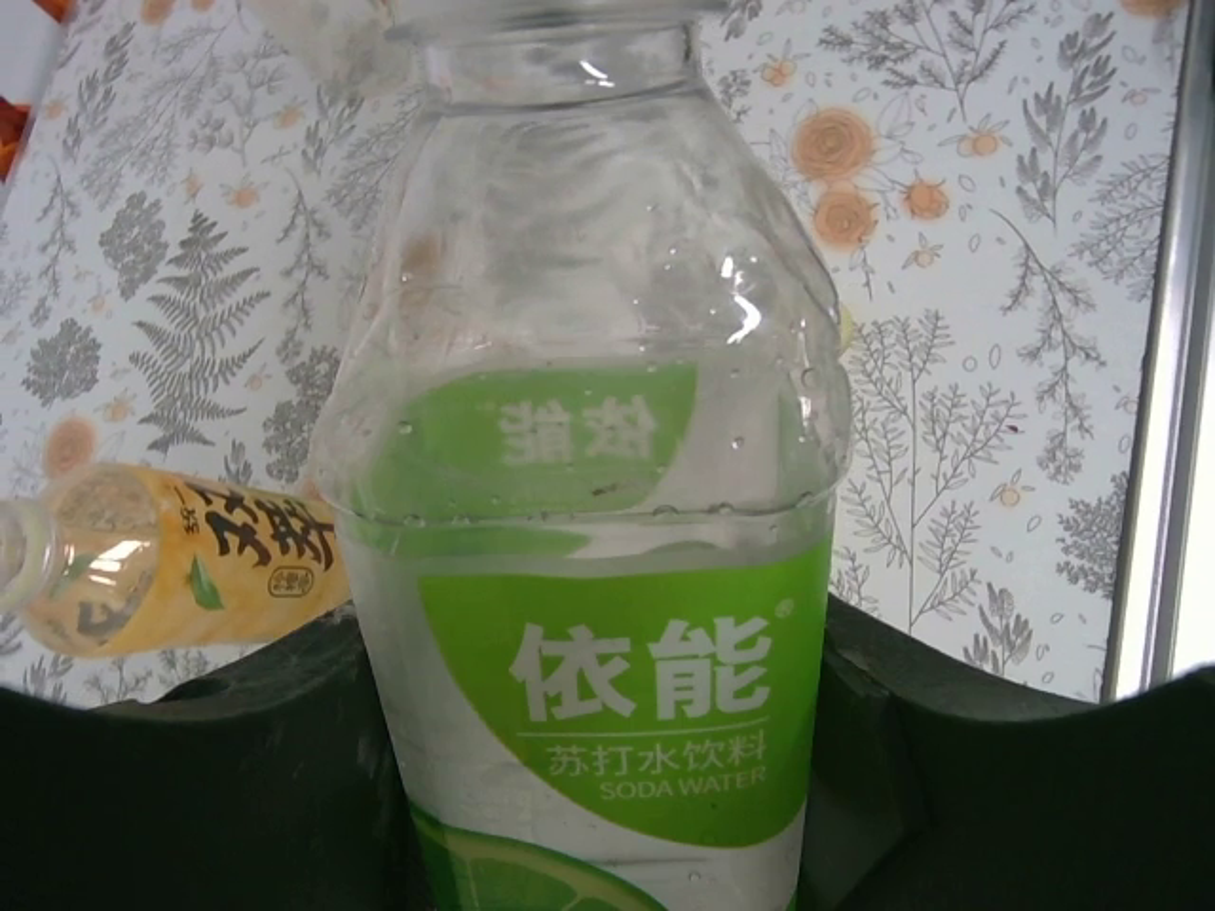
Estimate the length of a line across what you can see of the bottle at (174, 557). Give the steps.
Real size ≈ 5.6 cm
Endpoints: (174, 475), (174, 646)
Apparent size = 646 − 475 = 171 px
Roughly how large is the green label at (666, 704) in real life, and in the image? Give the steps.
Real size ≈ 3.6 cm
Endpoints: (485, 720), (816, 691)
Apparent size = √((816 − 485)² + (720 − 691)²) = 332 px
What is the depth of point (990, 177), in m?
0.35
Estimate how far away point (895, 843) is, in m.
0.07
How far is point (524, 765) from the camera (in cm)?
7.8
